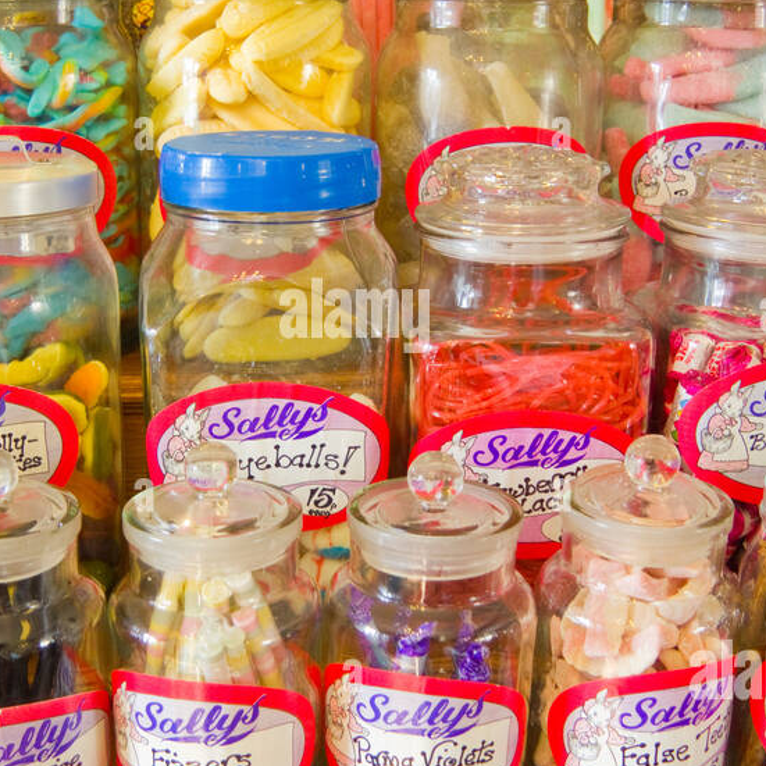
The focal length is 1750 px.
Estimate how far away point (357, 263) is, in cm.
94.0
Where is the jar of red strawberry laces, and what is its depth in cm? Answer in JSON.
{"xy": [528, 330], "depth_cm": 91.9}
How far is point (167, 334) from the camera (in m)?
0.935
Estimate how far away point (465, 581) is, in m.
0.825
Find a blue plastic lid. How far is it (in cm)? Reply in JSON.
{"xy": [270, 173], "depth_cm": 87.0}
